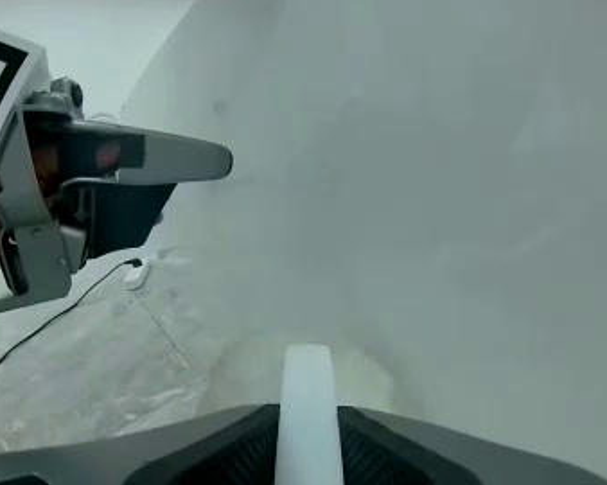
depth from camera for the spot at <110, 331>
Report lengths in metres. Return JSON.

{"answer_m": 0.567}

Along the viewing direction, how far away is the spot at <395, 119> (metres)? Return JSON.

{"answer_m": 0.242}

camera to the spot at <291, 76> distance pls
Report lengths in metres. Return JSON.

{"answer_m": 0.314}

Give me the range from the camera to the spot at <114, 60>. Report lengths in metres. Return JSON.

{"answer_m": 2.375}

